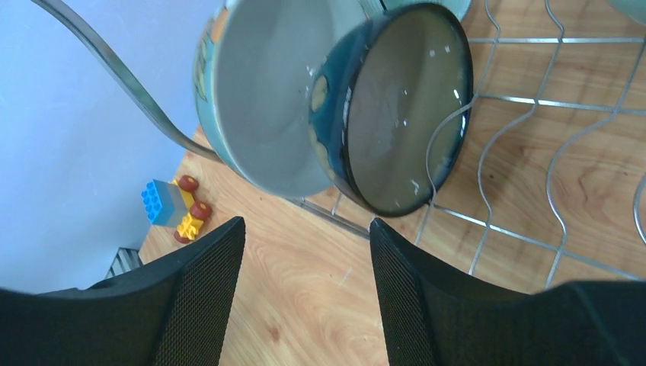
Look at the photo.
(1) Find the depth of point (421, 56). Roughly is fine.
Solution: ~20 cm.
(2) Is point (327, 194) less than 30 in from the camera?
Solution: Yes.
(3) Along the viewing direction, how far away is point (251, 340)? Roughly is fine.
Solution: ~36 cm.
